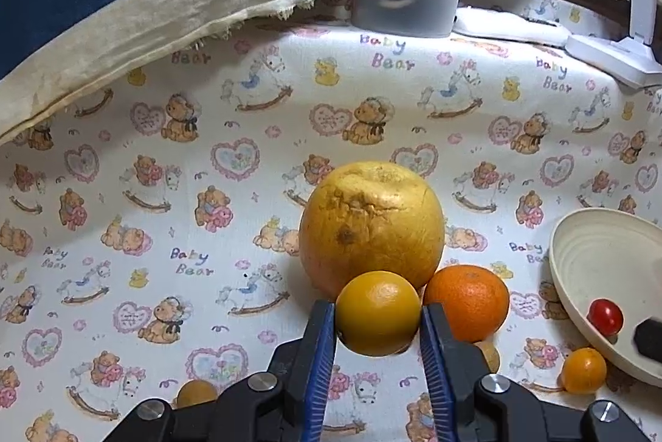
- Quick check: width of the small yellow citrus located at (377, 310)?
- 27mm
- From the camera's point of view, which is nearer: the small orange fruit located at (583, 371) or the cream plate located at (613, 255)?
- the small orange fruit
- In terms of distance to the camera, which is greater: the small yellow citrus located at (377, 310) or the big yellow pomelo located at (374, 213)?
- the big yellow pomelo
